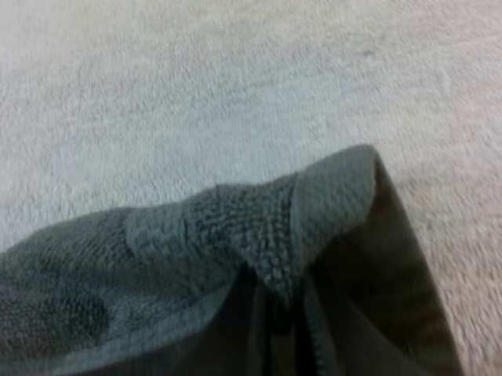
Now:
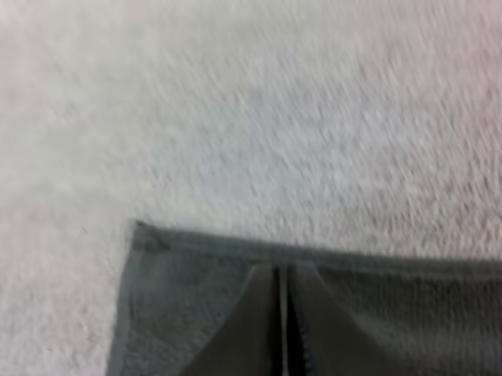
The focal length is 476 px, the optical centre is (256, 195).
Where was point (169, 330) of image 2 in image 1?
out of view
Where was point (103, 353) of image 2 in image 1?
out of view
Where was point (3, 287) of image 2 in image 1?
out of view
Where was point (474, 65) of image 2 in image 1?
[108, 52]
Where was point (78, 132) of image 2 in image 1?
out of view
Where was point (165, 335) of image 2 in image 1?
out of view
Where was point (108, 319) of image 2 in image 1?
out of view
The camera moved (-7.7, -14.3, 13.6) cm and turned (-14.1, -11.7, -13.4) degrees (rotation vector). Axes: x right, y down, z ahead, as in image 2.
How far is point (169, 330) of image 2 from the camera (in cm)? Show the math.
In image 1: out of view, so can't triangulate
Estimated depth ≈ 20.8 cm
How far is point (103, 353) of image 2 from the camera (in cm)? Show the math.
In image 1: out of view, so can't triangulate
Estimated depth ≈ 21.1 cm
